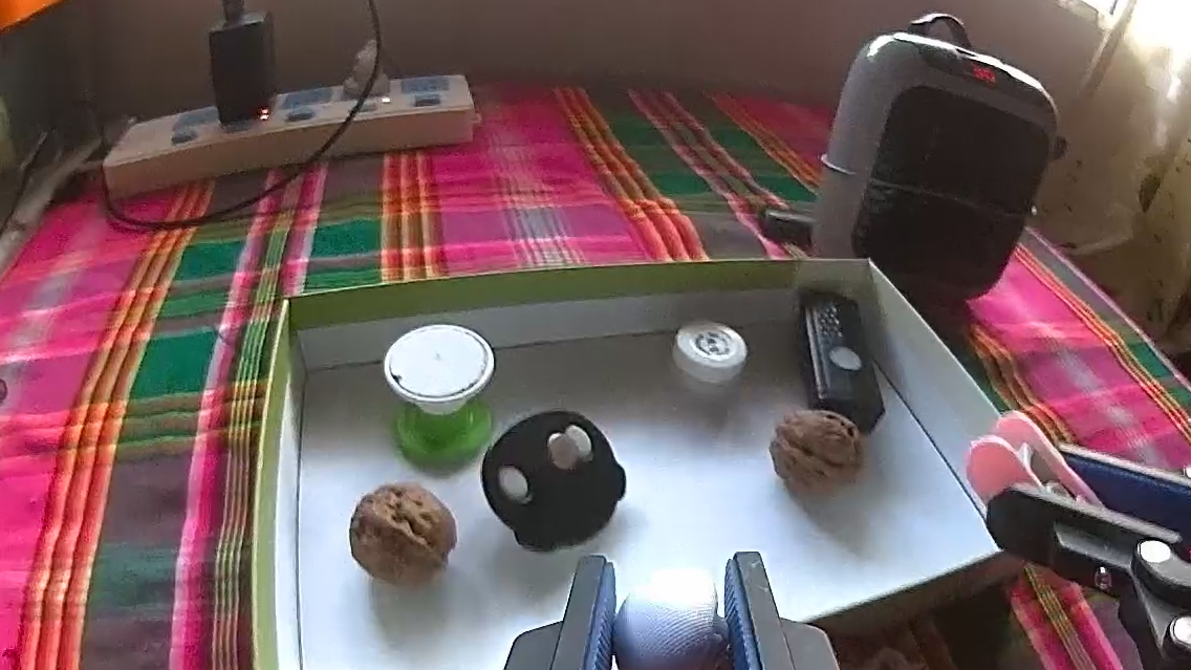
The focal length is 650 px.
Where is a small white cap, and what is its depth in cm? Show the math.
Location: (708, 352)
Endpoints: (673, 353), (746, 353)
Apparent size = 746 - 673 = 73 px
Physical size ≈ 2.8 cm
Distance from the camera = focal length × physical size / apparent size = 650 × 2.8 / 73 = 24.9 cm
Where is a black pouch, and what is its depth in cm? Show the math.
Location: (554, 478)
Endpoints: (515, 424), (591, 537)
Apparent size = √((591 - 515)² + (537 - 424)²) = 136 px
Physical size ≈ 4.0 cm
Distance from the camera = focal length × physical size / apparent size = 650 × 4.0 / 136 = 19.1 cm
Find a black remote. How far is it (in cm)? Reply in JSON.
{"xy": [837, 363], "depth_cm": 23.8}
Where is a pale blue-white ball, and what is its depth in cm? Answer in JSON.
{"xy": [669, 635], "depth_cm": 10.4}
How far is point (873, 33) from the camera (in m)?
0.533
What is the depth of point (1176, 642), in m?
0.083
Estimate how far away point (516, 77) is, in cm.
48.3
